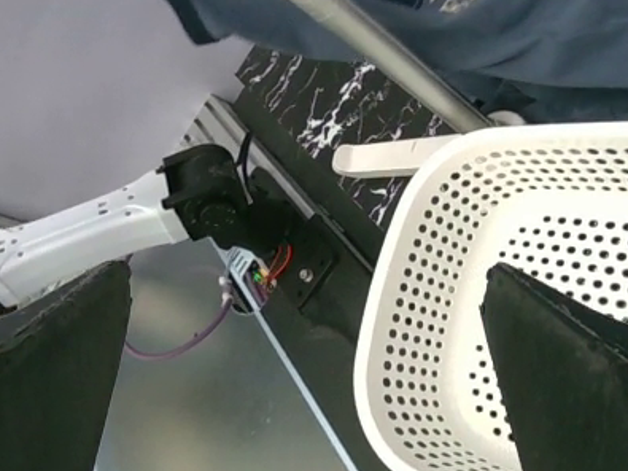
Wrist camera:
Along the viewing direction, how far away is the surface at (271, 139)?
From where the picture was taken, the surface at (271, 139) is about 78.1 centimetres away.
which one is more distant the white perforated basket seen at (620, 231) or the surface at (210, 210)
Ranking the white perforated basket seen at (620, 231) and the surface at (210, 210) by depth, the farther comes out as the surface at (210, 210).
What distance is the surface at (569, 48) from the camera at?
The surface at (569, 48) sits 42.7 centimetres from the camera.
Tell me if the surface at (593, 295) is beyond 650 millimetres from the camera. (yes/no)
No
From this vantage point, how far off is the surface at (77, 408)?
The surface at (77, 408) appears at a camera distance of 11.7 centimetres.
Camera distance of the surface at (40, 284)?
The distance from the camera to the surface at (40, 284) is 58.2 centimetres.
